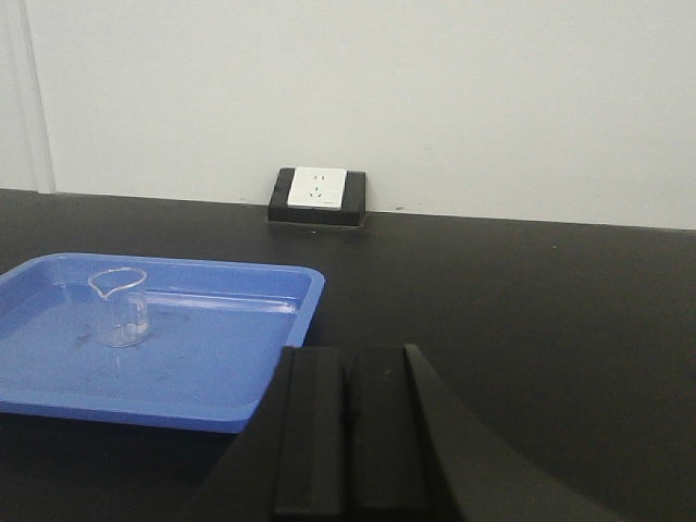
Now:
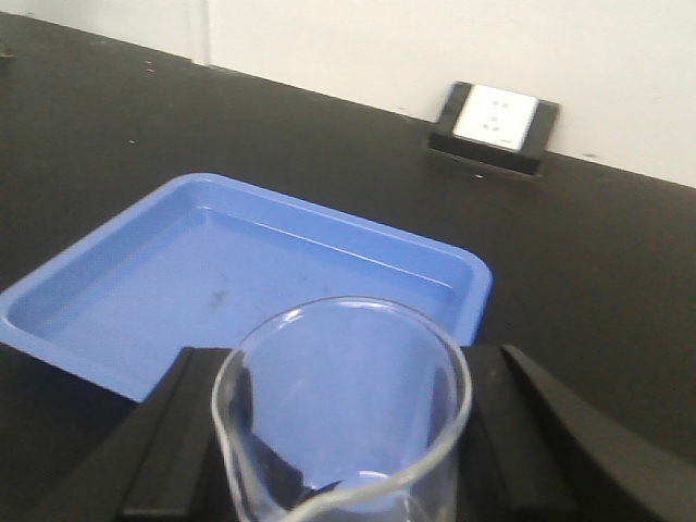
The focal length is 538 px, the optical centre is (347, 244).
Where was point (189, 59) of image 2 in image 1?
[35, 190]
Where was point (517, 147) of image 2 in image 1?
[338, 206]
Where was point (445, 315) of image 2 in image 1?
[290, 319]
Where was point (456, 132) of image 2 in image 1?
[289, 203]
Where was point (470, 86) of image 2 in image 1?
[293, 169]
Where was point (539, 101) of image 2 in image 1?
[348, 171]
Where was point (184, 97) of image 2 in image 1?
[32, 217]
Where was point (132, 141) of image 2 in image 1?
out of view
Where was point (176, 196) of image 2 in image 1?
[31, 274]
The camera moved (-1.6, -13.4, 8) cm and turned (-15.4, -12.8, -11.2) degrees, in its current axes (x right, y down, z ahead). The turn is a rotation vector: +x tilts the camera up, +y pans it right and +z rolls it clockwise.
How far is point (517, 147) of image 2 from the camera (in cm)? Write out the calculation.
Match in image 1: (338, 206)
Lens distortion: small
With the camera's turn undone = (338, 206) rotated by (15.4, 12.8, 11.2) degrees = (486, 63)
Parallax in y = 63 − 147 = -84 px
Pixels from centre = 63 − 244 = -181 px
Depth = (focal length × move down − pixels from centre × move ahead) / parallax = (538 × (-13.4) − (-181) × 8) / (-84) = (-7209.2 − (-1448)) / (-84) = -5761.2 / (-84) = 68.6 cm
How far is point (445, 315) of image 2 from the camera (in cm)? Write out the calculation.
Match in image 1: (290, 319)
Lens distortion: small
With the camera's turn undone = (290, 319) rotated by (15.4, 12.8, 11.2) degrees = (411, 173)
Parallax in y = 173 − 315 = -142 px
Pixels from centre = 173 − 244 = -71 px
Depth = (focal length × move down − pixels from centre × move ahead) / parallax = (538 × (-13.4) − (-71) × 8) / (-142) = (-7209.2 − (-568)) / (-142) = -6641.2 / (-142) = 46.8 cm
